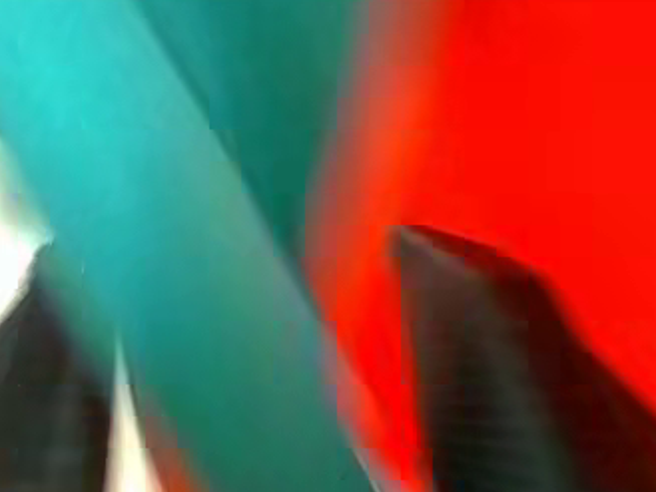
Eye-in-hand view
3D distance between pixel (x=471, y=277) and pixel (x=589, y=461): 0.02m
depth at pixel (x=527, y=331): 0.08m
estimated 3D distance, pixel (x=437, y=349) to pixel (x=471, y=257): 0.01m
